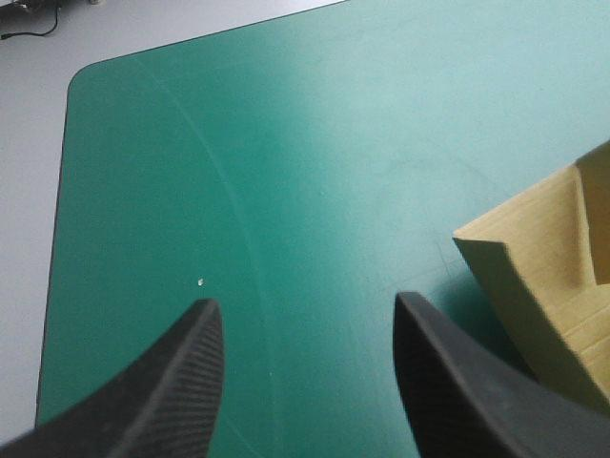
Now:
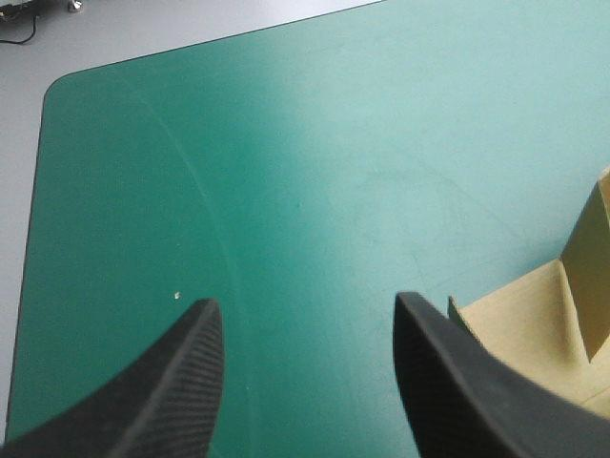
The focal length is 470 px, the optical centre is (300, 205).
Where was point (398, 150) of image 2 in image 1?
[422, 137]
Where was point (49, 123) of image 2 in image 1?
[74, 114]
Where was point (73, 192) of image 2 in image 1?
[99, 182]
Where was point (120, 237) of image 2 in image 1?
[145, 226]
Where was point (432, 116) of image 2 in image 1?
[456, 102]
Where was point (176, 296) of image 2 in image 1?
[200, 284]
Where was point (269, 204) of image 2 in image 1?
[291, 193]
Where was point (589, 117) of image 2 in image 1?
out of view
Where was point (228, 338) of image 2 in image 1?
[251, 325]
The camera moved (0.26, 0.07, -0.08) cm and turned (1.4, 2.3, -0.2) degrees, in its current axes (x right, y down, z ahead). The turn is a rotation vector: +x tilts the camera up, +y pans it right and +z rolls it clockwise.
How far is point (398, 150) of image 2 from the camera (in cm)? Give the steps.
Same point in image 1: (422, 137)
Lens distortion: small
With the camera's turn undone = (422, 137) rotated by (-1.4, -2.3, 0.2) degrees = (402, 150)
Disparity in x = 402 - 398 = 4 px, too small to triangulate
Estimated depth ≈ 45.4 cm
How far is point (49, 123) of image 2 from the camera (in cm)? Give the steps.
Same point in image 1: (74, 114)
Lens distortion: small
With the camera's turn undone = (74, 114) rotated by (-1.4, -2.3, 0.2) degrees = (52, 123)
Disparity in x = 52 - 49 = 3 px, too small to triangulate
Estimated depth ≈ 54.1 cm
